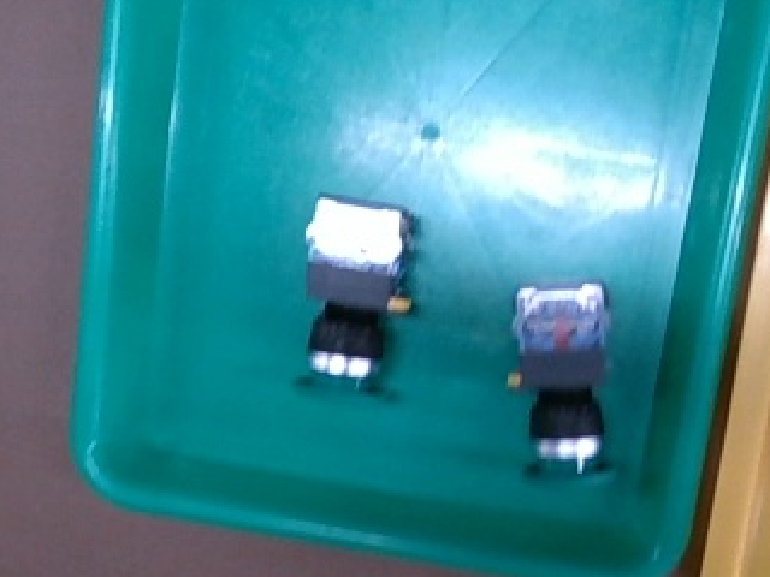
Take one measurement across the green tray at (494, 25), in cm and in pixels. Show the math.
True span ≈ 25.0 cm
Edge pixels: (96, 152), (751, 205)
Span in the image = √((751 − 96)² + (205 − 152)²) = 657 px
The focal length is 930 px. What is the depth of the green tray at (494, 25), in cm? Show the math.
Distance from the camera = focal length × true span ÷ span in the image = 930 × 25.0 ÷ 657 = 35.4 cm
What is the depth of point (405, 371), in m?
0.384
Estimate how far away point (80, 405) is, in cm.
37.6
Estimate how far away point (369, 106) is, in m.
0.369
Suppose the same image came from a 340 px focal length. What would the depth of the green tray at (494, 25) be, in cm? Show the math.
Distance from the camera = focal length × true span ÷ span in the image = 340 × 25.0 ÷ 657 = 12.9 cm
